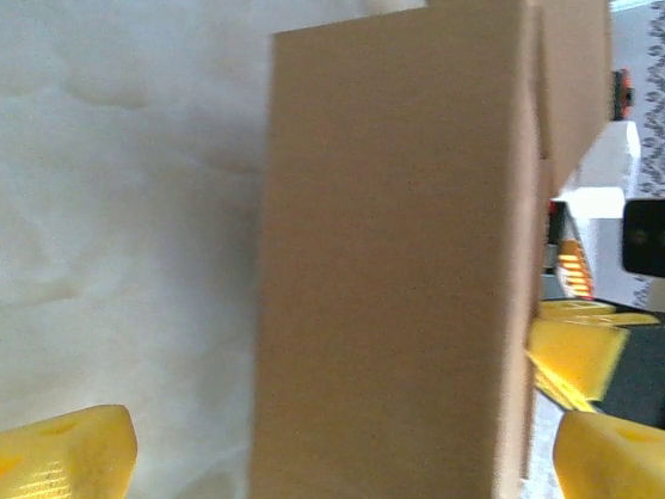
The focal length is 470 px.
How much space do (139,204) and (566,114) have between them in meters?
0.206

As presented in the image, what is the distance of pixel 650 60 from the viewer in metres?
0.613

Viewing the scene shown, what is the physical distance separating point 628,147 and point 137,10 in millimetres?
502

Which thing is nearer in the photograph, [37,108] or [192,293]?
[37,108]

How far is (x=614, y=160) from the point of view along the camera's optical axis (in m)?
0.463

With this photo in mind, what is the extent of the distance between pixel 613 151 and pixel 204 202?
46.9cm

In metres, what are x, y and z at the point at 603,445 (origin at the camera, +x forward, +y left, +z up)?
(0.077, -0.046, -0.033)

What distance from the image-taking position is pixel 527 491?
1.273ft

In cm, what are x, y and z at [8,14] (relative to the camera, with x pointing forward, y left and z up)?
(9.4, 6.4, 4.6)

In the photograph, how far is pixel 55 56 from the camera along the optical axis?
100 mm

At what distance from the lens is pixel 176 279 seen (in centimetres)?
12.4

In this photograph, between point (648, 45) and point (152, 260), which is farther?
point (648, 45)

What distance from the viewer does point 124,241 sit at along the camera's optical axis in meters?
0.113

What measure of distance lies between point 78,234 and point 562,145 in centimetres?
21.3

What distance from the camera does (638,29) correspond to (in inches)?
24.52

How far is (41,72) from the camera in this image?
0.323ft

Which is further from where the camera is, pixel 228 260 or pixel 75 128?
pixel 228 260

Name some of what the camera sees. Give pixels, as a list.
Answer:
- box (396,282)
